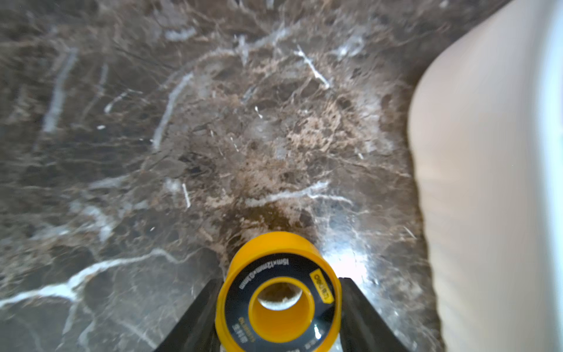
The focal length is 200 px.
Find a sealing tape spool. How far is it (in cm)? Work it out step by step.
Pixel: (278, 258)
Edges: (220, 291), (341, 291)
Size in pixels = 341 - 220 = 121 px
True size ≈ 5.1 cm
Distance from the camera = focal length × true size / size in pixels = 200 × 5.1 / 121 = 8.4 cm
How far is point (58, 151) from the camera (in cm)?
10.1
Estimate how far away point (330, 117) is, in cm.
10.8
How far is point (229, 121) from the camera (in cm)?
10.5
